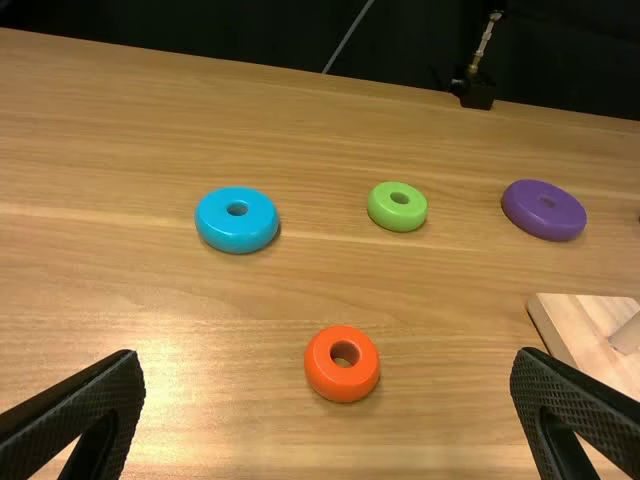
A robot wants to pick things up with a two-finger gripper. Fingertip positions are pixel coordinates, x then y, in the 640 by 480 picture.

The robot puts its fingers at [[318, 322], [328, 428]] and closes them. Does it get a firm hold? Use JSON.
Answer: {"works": true}

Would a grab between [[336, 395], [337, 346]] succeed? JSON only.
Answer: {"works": false, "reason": "too_narrow"}

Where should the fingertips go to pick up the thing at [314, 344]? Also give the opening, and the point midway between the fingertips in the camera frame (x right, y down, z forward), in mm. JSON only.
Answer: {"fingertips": [[287, 349], [393, 392]], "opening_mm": 65, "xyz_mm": [9, 76, 225]}

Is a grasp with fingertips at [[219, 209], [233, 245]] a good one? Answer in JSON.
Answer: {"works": false, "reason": "too_narrow"}

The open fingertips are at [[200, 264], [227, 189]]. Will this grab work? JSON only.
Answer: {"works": true}

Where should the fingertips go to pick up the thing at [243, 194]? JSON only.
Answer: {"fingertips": [[179, 224], [291, 226]]}

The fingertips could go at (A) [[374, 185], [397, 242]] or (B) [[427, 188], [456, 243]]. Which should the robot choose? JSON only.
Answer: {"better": "A", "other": "misses"}

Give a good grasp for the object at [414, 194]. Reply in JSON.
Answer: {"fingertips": [[355, 198], [434, 225]]}

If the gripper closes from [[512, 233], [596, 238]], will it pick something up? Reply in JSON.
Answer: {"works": false, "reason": "slips"}

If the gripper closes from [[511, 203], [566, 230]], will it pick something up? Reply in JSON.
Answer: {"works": false, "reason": "too_narrow"}

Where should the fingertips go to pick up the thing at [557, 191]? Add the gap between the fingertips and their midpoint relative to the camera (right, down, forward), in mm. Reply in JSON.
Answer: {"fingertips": [[497, 192], [585, 238]], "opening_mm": 90, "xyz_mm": [212, -24, 380]}

